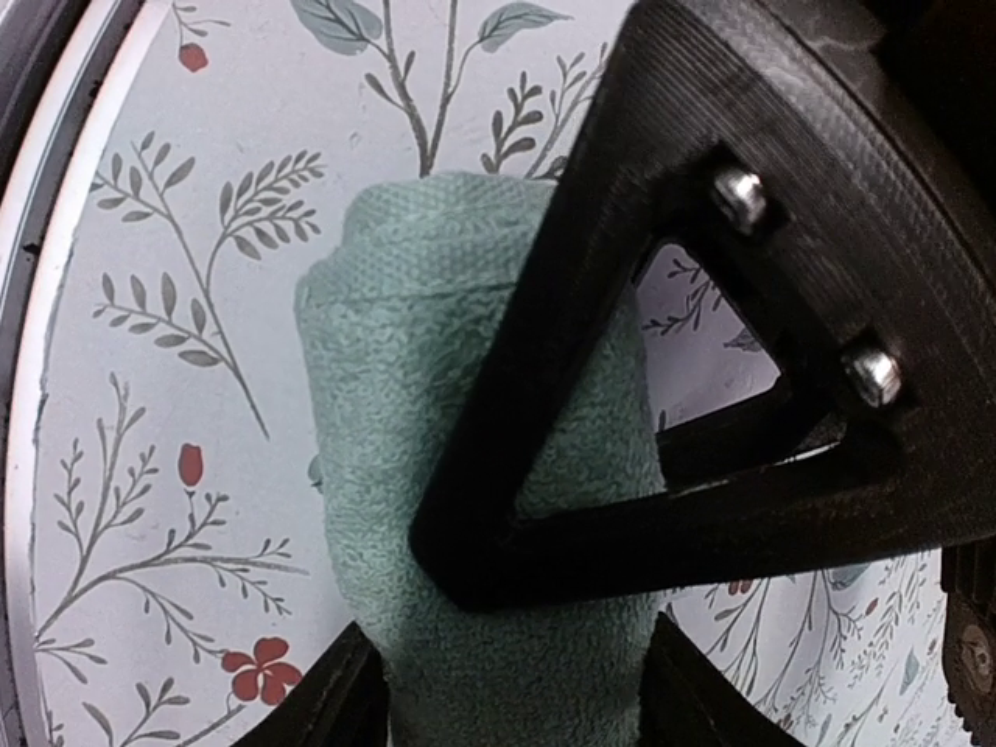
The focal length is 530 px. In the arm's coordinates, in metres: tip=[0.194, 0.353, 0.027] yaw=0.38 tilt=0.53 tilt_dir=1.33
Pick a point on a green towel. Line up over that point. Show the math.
Green towel: at (399, 312)
Spot straight below the gripper: (507, 640)
Error right in the image ≈ -0.021 m
Error up in the image ≈ 0.060 m
Image right, in the arm's axes = (cos(yaw), sin(yaw)) = (cos(0.38), sin(0.38)) = (0.929, 0.371)
Image up, in the arm's axes = (-sin(yaw), cos(yaw)) = (-0.371, 0.929)
Move = error right × image right + error up × image up = -0.021 × (0.929, 0.371) + 0.060 × (-0.371, 0.929) = (-0.042, 0.048) m
Target = tip + move = (0.194, 0.353) + (-0.042, 0.048) = (0.152, 0.401) m
Distance to move = √((-0.042)² + 0.048²) = 0.064 m
Already lined up (within 0.02 m)? 0.064 ≥ 0.02, so no
